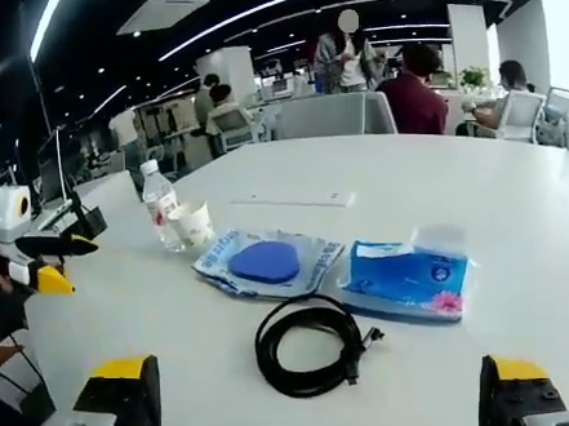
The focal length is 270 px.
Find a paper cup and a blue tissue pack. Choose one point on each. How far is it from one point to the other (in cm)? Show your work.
Paper cup: pixel (189, 220), depth ≈ 42.7 cm
Blue tissue pack: pixel (395, 278), depth ≈ 29.8 cm
Gap across the image ≈ 31.1 cm
Depth gap = 42.7 - 29.8 = 12.9 cm
Straight-line distance = sqrt(gap across the image^2 + depth gap^2) = sqrt(31.1^2 + 12.9^2) = 33.7 cm
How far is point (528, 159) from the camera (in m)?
0.634
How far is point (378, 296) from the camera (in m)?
0.288
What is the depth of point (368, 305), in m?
0.292
